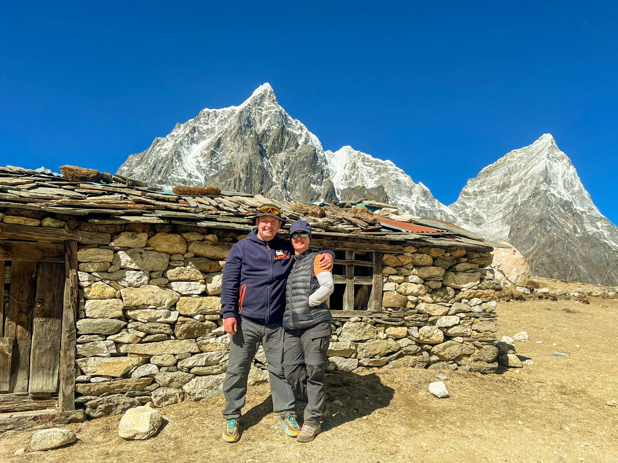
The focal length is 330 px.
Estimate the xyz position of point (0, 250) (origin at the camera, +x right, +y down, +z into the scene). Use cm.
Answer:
(-365, 22, 392)

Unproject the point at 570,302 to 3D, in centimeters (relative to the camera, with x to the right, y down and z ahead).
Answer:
(1209, 330, 1538)

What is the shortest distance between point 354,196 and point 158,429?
37.7 m

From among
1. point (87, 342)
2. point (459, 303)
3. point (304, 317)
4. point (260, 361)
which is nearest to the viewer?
point (304, 317)

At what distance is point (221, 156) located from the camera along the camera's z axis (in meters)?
67.8

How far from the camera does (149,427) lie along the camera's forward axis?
3.61 m

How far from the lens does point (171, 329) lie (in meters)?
4.51

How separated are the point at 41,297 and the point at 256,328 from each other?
282 centimetres

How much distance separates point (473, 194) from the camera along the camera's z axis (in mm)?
76312

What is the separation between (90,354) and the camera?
13.5ft

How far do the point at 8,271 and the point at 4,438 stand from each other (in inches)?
73.1

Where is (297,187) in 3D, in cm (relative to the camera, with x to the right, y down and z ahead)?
(-227, -850, 6444)

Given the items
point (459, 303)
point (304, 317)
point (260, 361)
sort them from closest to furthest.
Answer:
point (304, 317), point (260, 361), point (459, 303)

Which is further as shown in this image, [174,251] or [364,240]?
[364,240]

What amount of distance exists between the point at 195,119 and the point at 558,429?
8575 centimetres

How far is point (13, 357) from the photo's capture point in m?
4.01

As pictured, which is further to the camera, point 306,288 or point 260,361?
point 260,361

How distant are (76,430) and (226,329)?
7.53ft

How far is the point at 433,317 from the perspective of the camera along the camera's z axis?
595 cm

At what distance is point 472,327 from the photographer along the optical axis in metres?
6.12

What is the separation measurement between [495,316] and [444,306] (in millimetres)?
991

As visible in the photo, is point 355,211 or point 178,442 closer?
point 178,442

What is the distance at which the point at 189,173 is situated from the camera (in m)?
63.8
